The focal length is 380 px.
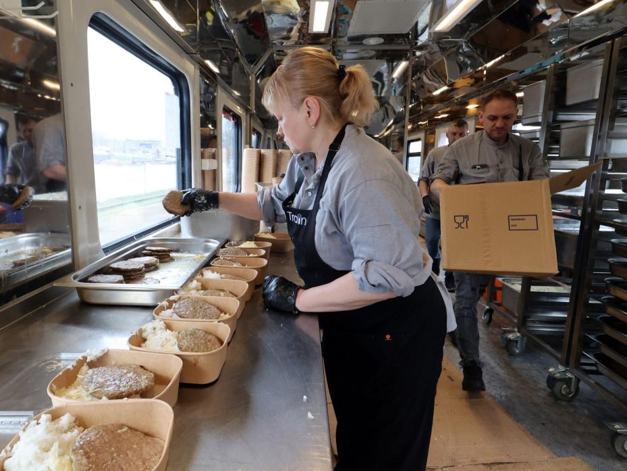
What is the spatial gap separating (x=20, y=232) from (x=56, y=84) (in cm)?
59

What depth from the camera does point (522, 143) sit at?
2.80 meters

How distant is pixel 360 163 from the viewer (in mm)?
1117

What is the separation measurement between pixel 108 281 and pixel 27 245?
0.31 meters

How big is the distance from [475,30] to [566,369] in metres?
2.89

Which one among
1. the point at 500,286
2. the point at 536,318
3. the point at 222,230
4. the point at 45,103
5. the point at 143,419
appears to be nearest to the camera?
the point at 143,419

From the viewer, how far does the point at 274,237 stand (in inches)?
97.4

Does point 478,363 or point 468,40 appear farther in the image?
point 468,40

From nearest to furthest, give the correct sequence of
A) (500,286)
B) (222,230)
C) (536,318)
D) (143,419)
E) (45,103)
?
1. (143,419)
2. (45,103)
3. (222,230)
4. (536,318)
5. (500,286)

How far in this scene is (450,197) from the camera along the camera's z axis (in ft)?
7.30

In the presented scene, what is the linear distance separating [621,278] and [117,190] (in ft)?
10.1

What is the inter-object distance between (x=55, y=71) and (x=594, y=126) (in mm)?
3040

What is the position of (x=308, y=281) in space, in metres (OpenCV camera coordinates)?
(-0.03, 0.17, 1.47)

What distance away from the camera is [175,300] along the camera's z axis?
47.5 inches

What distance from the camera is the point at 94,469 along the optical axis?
0.58 metres

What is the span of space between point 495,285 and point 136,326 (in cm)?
388

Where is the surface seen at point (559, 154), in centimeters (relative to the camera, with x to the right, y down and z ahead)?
(182, -61, 303)

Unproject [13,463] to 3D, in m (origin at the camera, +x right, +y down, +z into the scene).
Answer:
(-0.46, 0.35, 0.55)

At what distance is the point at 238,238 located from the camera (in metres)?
2.32

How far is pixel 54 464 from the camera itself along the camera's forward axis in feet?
1.87

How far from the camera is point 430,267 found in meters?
1.32

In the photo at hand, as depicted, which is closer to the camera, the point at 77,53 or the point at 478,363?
the point at 77,53

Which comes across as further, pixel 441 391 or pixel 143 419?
pixel 441 391
